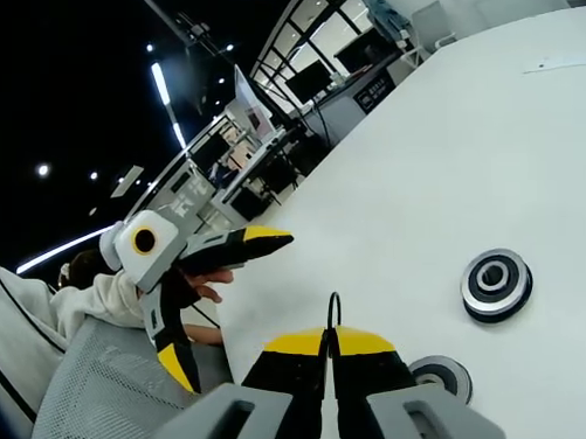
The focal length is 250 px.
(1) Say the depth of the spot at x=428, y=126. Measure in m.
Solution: approximately 0.318 m
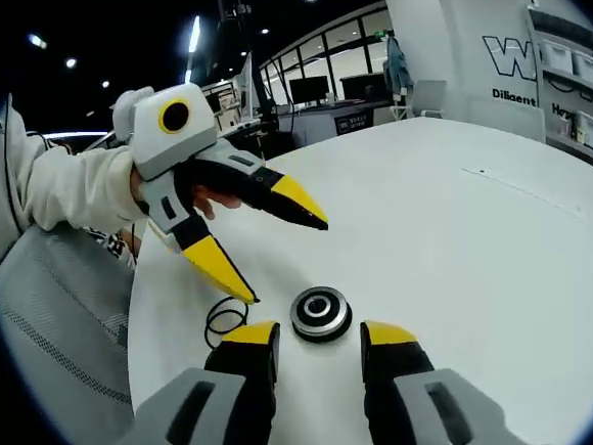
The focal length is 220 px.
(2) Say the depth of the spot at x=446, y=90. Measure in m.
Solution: approximately 1.456 m
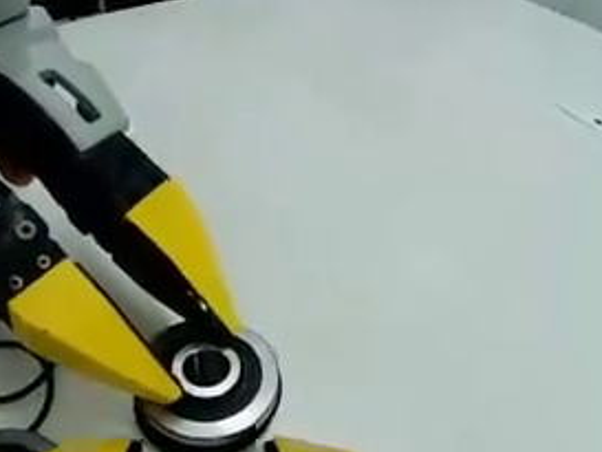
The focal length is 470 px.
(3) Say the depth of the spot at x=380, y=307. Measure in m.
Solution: approximately 0.173 m
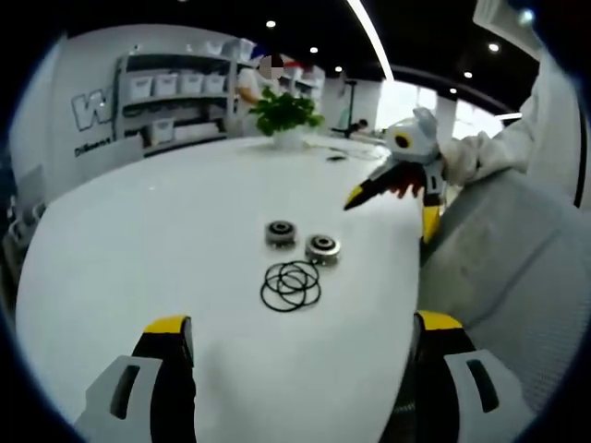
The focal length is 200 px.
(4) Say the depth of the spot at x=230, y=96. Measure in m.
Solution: approximately 1.956 m
